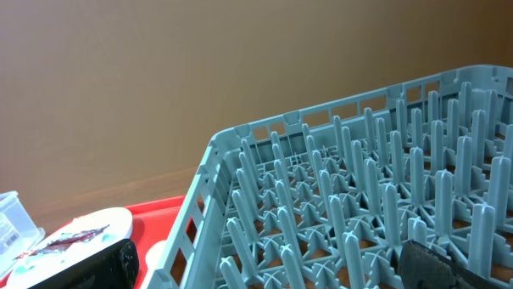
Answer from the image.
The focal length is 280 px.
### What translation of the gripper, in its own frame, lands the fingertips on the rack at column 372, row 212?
The gripper should go 127 mm to the right, 137 mm down and 208 mm forward.

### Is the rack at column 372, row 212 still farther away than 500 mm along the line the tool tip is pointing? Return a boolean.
False

